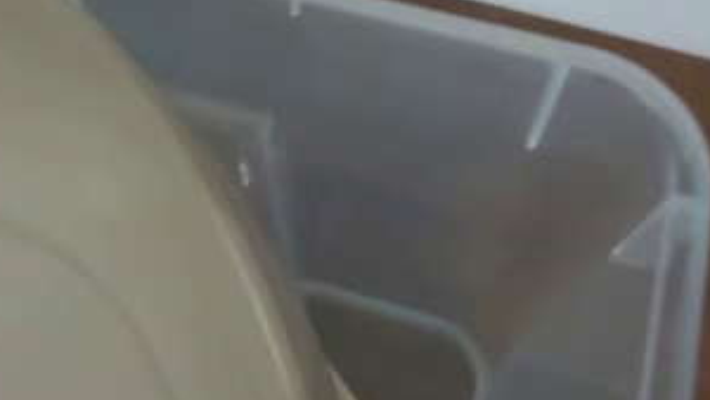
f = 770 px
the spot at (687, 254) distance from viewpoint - 139 millimeters.
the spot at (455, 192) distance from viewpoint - 203 millimeters.
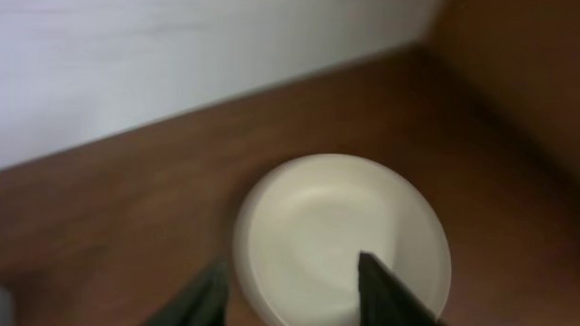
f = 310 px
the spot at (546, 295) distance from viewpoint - 335 millimeters.
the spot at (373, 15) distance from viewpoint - 470 millimeters.
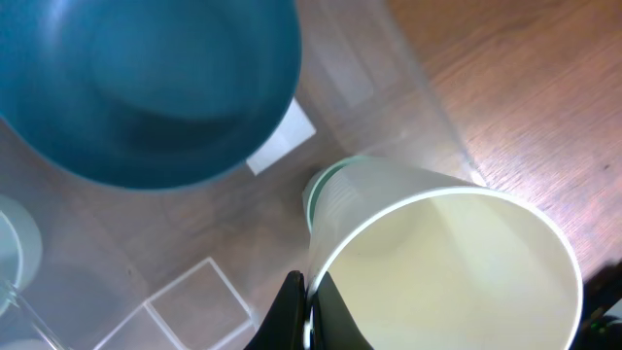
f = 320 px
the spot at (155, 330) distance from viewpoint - 283 millimeters.
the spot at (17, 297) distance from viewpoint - 262 millimeters.
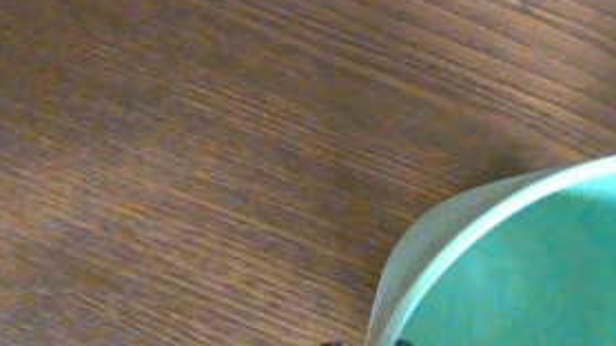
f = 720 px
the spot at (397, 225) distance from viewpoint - 178 millimeters.
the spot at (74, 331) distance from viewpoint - 173 millimeters.
